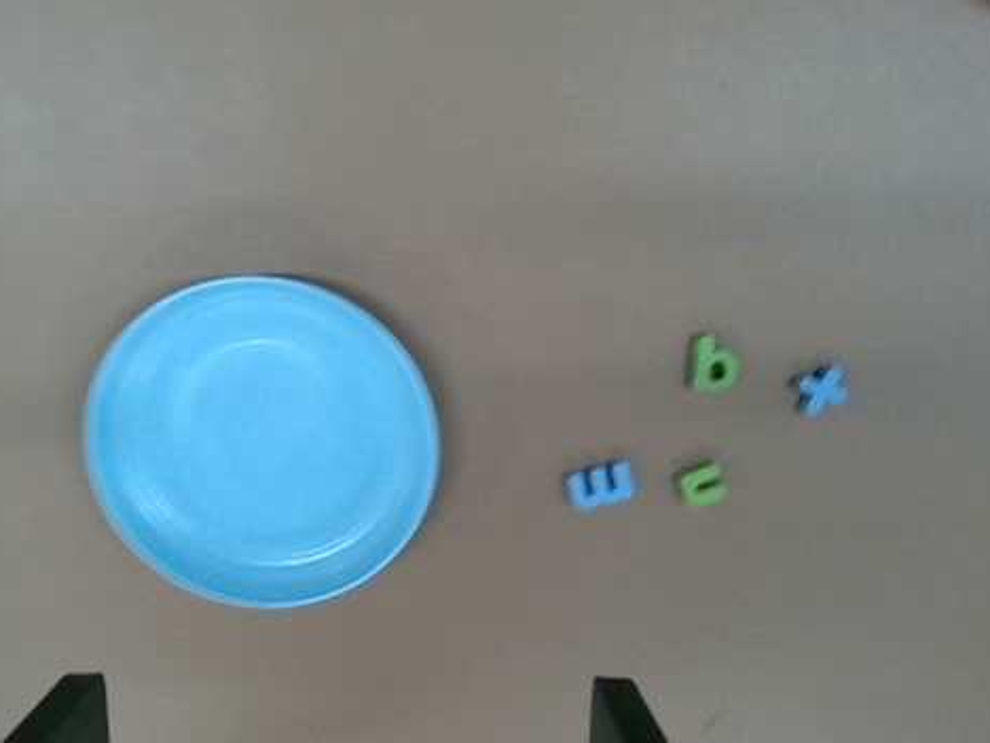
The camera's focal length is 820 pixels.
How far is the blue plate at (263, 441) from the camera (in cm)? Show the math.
True size: about 19.9 cm
Edge pixels: (85, 442), (436, 442)
Size in pixels = 436 - 85 = 351 px
Distance = focal length * true size / size in pixels = 820 * 19.9 / 351 = 46.5 cm
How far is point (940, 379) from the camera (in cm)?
48.3
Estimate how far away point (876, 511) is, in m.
0.508
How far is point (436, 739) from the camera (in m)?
0.558
